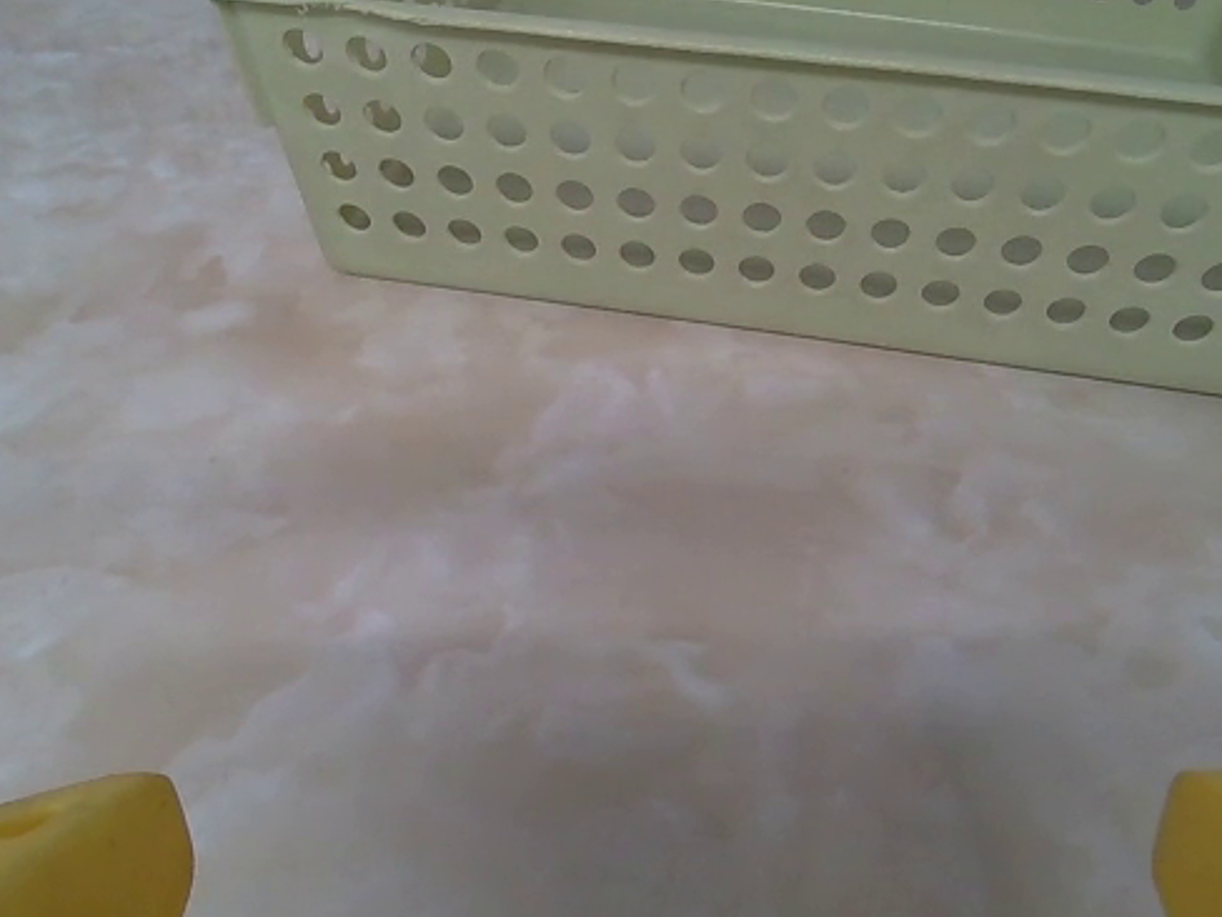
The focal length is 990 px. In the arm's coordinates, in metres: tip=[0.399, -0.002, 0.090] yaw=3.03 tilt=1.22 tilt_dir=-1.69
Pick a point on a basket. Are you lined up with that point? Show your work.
Basket: at (1035, 103)
Going straight down, the gripper lands: below the image
Error right in the image ~ 0.074 m
Error up in the image ~ 0.147 m
Image right, in the arm's axes = (cos(yaw), sin(yaw)) = (cos(3.03), sin(3.03)) = (-0.994, 0.111)
Image up, in the arm's axes = (-sin(yaw), cos(yaw)) = (-0.111, -0.994)
Move = error right * image right + error up * image up = 0.074 * (-0.994, 0.111) + 0.147 * (-0.111, -0.994) = (-0.090, -0.138) m
Goal = tip + move = (0.399, -0.002) + (-0.090, -0.138) = (0.309, -0.140) m
Length of the move = sqrt((-0.090)**2 + (-0.138)**2) = 0.165 m
Lined up (within 0.02 m)? 0.165 >= 0.02, so no
